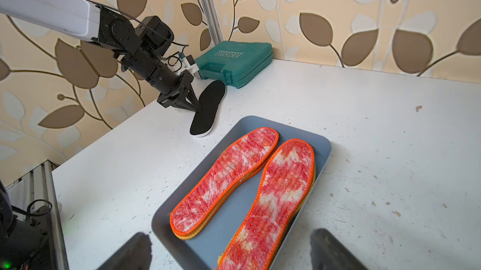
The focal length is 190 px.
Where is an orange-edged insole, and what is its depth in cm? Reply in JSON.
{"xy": [288, 178], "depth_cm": 29.5}
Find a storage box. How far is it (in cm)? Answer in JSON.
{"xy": [233, 61], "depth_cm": 59.3}
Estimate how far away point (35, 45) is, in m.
0.497
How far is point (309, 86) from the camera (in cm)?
49.3
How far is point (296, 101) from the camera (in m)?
0.466
